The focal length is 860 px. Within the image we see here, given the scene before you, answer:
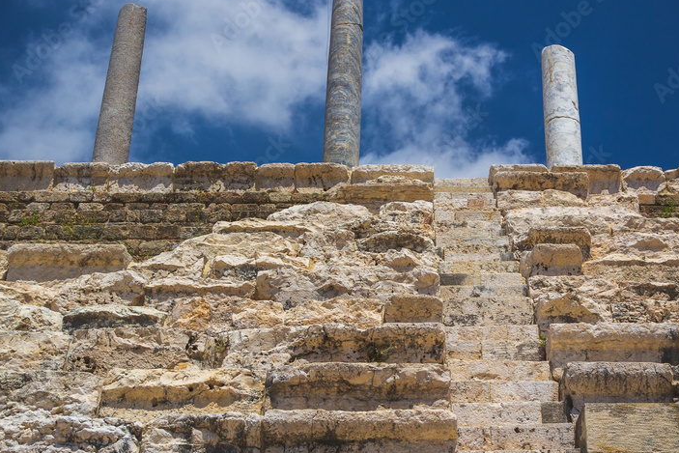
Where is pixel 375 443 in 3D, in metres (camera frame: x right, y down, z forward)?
(0.20, 1.24, 5.00)

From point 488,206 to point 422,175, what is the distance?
26.8 inches

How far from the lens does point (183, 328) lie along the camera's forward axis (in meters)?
6.28

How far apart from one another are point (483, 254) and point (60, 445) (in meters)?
3.77

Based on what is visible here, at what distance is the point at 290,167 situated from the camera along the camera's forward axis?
821cm

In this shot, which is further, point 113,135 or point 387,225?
point 113,135

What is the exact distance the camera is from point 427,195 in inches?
308

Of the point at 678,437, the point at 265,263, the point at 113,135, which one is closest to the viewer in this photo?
the point at 678,437

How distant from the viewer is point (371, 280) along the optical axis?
6623 millimetres

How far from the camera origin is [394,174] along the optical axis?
8.17 metres

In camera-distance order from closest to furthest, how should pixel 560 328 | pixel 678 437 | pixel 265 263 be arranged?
pixel 678 437 < pixel 560 328 < pixel 265 263

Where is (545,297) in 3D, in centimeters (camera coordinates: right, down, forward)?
(151, 52, 638)

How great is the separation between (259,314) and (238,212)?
1905mm

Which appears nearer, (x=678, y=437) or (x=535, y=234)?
(x=678, y=437)

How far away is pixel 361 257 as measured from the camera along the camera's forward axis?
7038 millimetres

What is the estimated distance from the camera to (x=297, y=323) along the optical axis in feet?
20.6

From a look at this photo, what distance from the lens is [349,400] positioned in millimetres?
5338

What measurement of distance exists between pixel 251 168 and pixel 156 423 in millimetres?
3512

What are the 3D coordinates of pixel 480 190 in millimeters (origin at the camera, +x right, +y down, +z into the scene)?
(1449, -369, 8890)

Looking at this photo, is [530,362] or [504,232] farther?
[504,232]

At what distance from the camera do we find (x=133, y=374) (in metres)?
5.67

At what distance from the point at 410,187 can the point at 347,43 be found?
7.47 m

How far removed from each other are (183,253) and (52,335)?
1.41 meters
